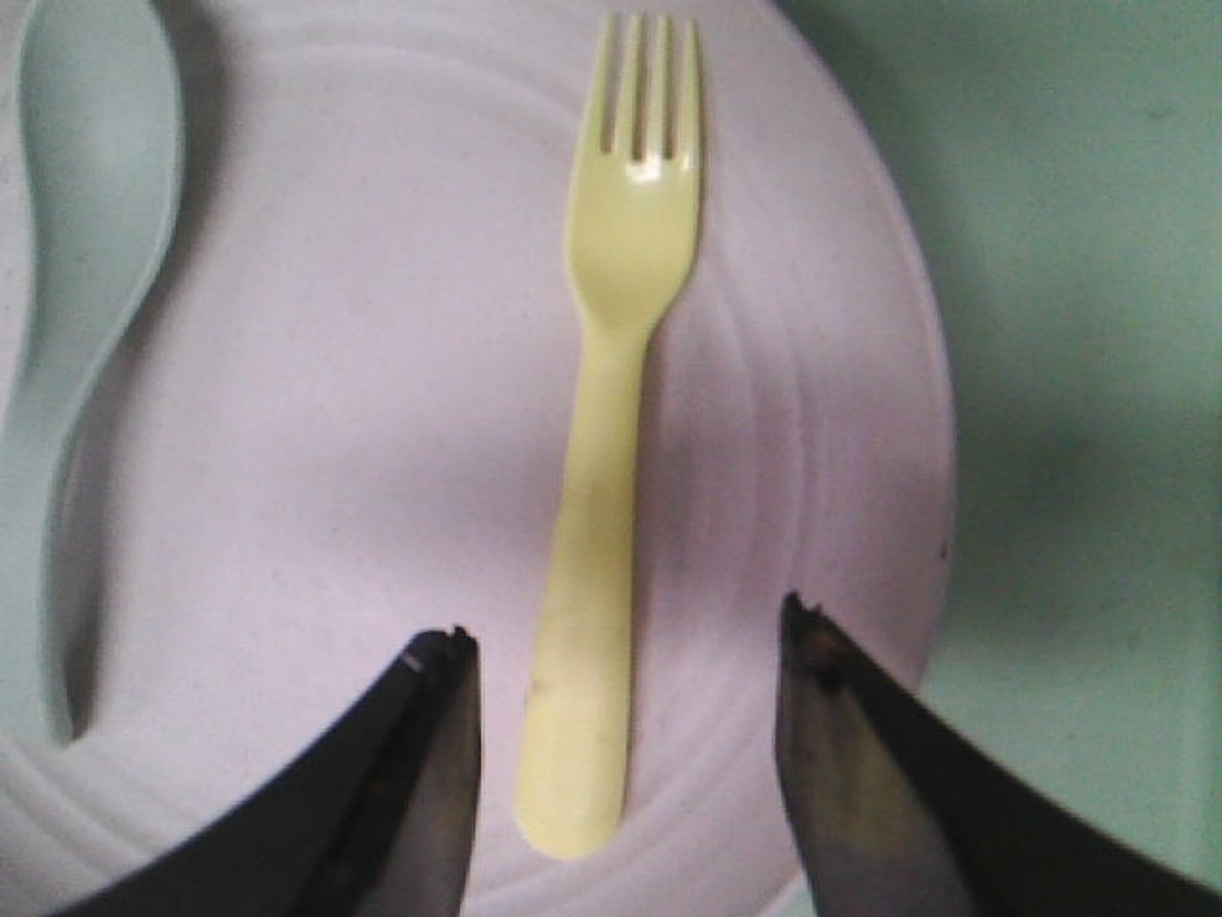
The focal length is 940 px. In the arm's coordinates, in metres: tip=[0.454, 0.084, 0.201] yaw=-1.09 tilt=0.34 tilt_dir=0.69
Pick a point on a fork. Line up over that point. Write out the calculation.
Fork: at (634, 195)
Where the gripper would land: (651, 582)
Gap right in the image ≈ -0.001 m
Gap up in the image ≈ 0.076 m
Image right, in the arm's axes = (cos(yaw), sin(yaw)) = (cos(-1.09), sin(-1.09)) = (0.462, -0.887)
Image up, in the arm's axes = (-sin(yaw), cos(yaw)) = (0.887, 0.462)
Move = gap right · image right + gap up · image up = -0.001 · (0.462, -0.887) + 0.076 · (0.887, 0.462) = (0.067, 0.036) m
Target = tip + move = (0.454, 0.084) + (0.067, 0.036) = (0.521, 0.120) m
Length of the move = √(0.067² + 0.036²) = 0.076 m
Lined up already (within 0.02 m)? 0.076 ≥ 0.02, so no
